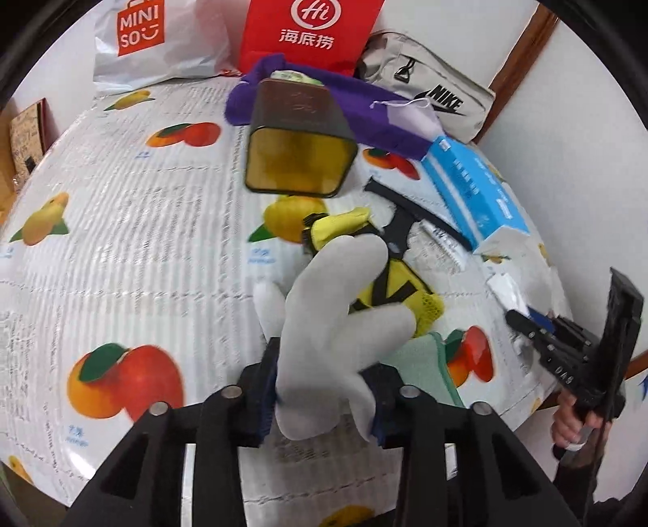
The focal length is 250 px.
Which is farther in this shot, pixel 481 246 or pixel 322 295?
pixel 481 246

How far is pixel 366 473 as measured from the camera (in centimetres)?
11.3

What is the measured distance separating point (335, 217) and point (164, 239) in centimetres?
11.9

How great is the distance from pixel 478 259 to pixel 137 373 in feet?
1.042

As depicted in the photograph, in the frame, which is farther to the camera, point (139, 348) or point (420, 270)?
point (420, 270)

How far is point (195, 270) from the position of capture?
5.59 inches

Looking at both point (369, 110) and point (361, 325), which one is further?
point (369, 110)

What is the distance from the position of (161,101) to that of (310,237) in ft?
1.034

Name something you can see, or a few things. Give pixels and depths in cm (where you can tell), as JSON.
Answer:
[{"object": "white knit glove", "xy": [332, 320], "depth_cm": 9.4}, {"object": "mint green cloth", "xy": [421, 365]}]

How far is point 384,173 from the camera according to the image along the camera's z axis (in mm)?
259

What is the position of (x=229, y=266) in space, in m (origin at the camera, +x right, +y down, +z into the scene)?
(-0.057, -0.010, 0.151)

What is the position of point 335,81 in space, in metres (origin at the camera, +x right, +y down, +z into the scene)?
(0.028, -0.363, 0.344)

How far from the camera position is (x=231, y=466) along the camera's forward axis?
0.047 meters

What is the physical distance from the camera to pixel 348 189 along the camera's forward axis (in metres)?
0.223

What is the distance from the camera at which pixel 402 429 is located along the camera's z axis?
0.065 metres

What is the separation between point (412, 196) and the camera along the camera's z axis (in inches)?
10.05

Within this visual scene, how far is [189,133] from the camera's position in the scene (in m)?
0.203

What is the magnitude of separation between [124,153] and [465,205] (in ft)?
1.224
